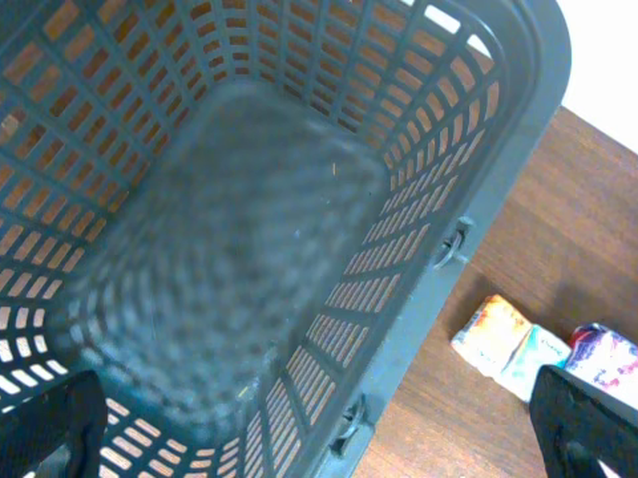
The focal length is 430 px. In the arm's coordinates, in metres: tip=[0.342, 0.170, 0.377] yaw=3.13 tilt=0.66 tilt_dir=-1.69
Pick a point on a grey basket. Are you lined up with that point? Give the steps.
Grey basket: at (204, 173)
Going straight down, the gripper lands at: (291, 341)
Gap right in the image ≈ -0.100 m
Gap up in the image ≈ 0.178 m
Image right, in the arm's axes = (cos(yaw), sin(yaw)) = (cos(3.13), sin(3.13)) = (-1.000, 0.012)
Image up, in the arm's axes = (-sin(yaw), cos(yaw)) = (-0.012, -1.000)
Move = gap right * image right + gap up * image up = -0.100 * (-1.000, 0.012) + 0.178 * (-0.012, -1.000) = (0.098, -0.179) m
Target = tip + move = (0.342, 0.170) + (0.098, -0.179) = (0.440, -0.009) m
Length of the move = sqrt(0.098^2 + (-0.179)^2) = 0.204 m
Lined up (within 0.02 m)? 0.204 >= 0.02, so no
